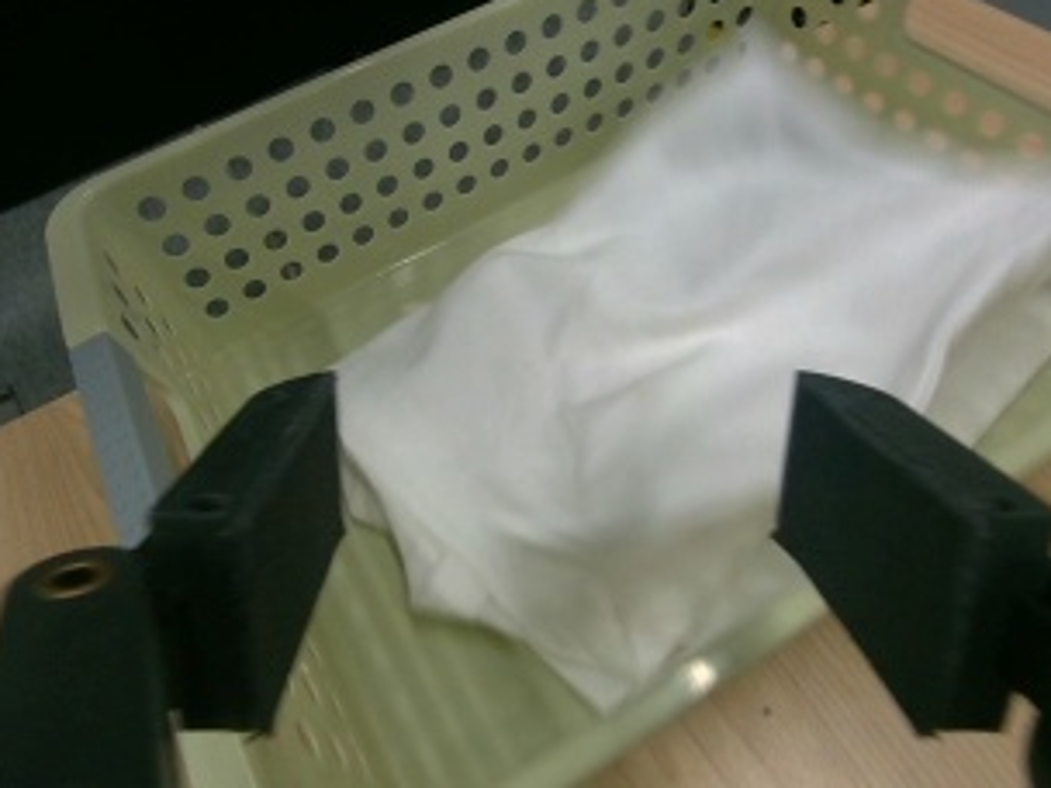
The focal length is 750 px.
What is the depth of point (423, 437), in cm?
23.8
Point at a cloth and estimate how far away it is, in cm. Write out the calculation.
Position in the image: (772, 243)
Edges: (411, 595), (955, 163)
Apparent size = sqrt((955 - 411)^2 + (595 - 163)^2) = 695 px
True size ≈ 21.7 cm
Distance = focal length * true size / apparent size = 750 * 21.7 / 695 = 23.4 cm
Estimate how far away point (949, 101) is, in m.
0.259
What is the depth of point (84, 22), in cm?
104.7
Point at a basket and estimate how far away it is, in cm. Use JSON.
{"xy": [243, 250], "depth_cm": 26.2}
